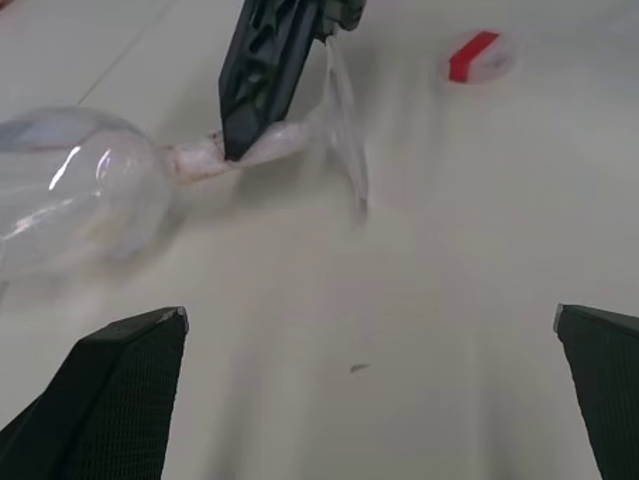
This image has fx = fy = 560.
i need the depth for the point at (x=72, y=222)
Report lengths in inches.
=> 10
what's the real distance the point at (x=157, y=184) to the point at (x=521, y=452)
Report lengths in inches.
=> 7
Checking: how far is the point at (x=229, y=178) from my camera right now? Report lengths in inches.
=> 11
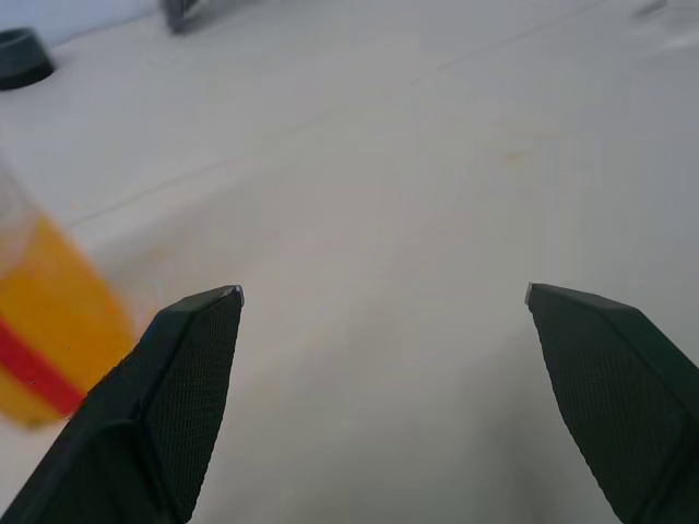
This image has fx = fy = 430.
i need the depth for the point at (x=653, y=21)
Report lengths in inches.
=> 12
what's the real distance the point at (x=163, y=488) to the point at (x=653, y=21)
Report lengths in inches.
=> 16
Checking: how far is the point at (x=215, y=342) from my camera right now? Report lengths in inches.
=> 3
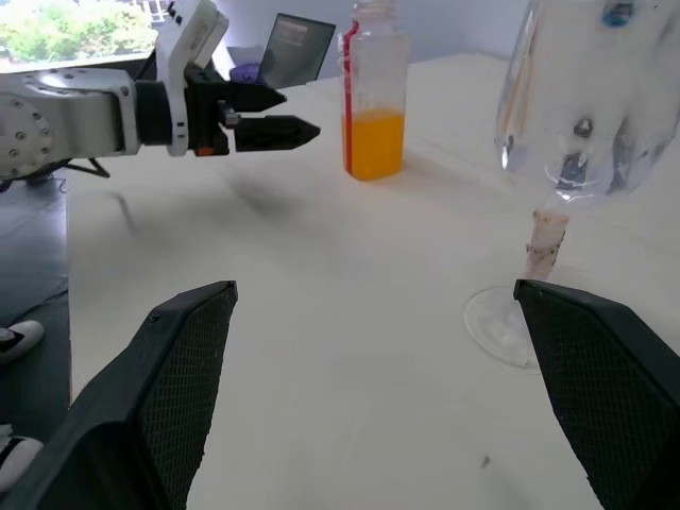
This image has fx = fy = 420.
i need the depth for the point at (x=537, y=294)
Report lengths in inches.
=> 4
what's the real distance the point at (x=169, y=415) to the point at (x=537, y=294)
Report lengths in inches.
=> 3
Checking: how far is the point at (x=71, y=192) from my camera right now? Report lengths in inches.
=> 16
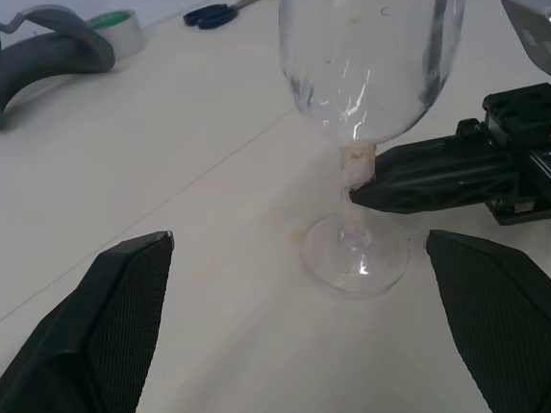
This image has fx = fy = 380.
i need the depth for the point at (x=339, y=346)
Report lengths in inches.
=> 8
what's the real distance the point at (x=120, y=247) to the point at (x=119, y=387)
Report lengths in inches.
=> 1
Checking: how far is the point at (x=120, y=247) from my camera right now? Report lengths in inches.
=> 3
